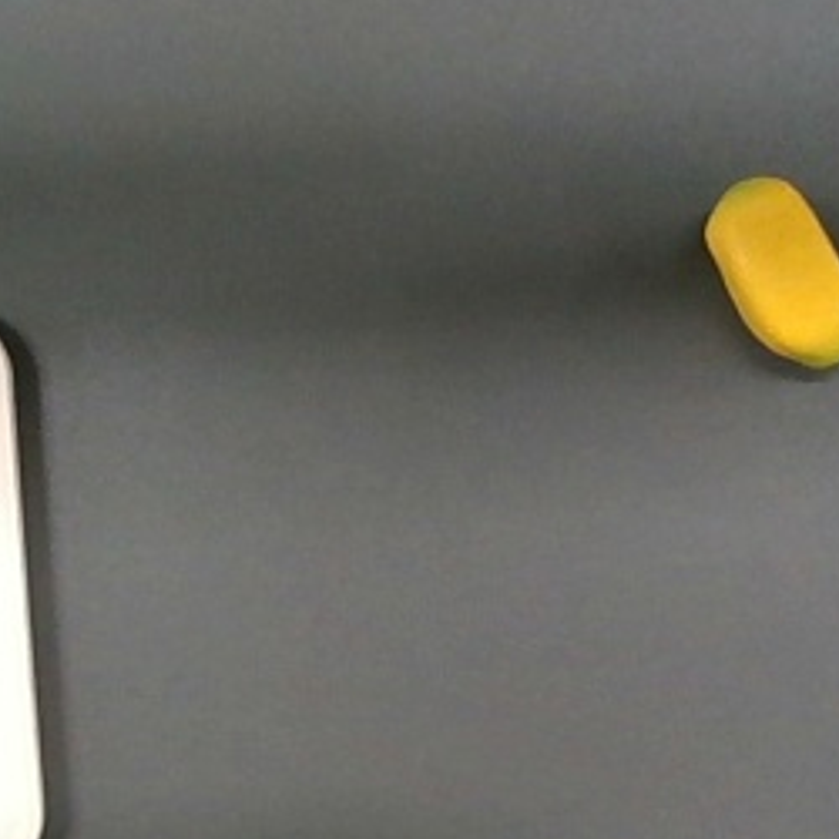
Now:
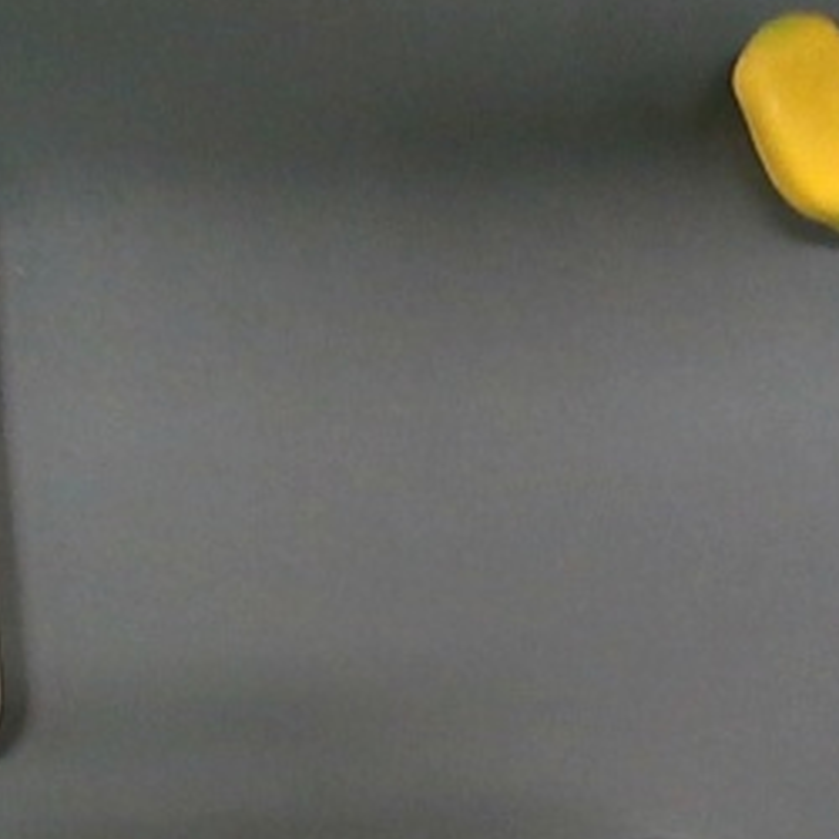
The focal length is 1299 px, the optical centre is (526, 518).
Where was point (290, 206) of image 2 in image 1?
[309, 356]
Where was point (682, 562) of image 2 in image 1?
[676, 672]
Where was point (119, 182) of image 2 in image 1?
[155, 339]
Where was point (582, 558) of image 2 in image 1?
[582, 671]
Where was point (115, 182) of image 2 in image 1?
[152, 339]
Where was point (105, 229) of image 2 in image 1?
[143, 381]
